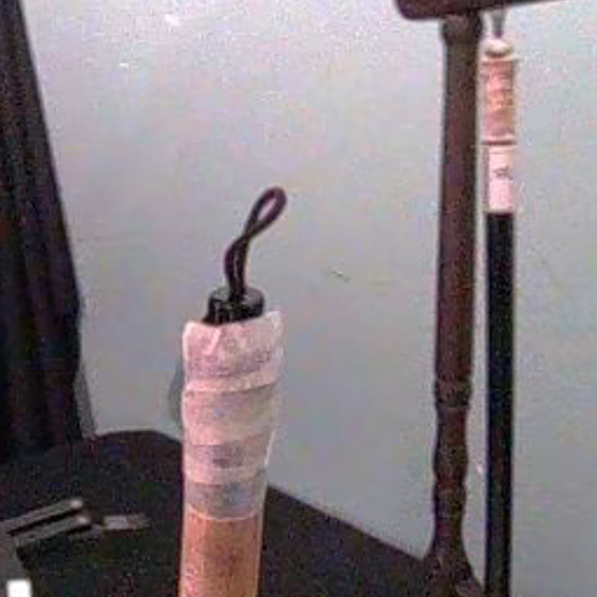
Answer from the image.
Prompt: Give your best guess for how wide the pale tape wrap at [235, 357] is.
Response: Roughly 0.5 inches.

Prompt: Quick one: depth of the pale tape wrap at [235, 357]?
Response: Roughly 4.6 inches.

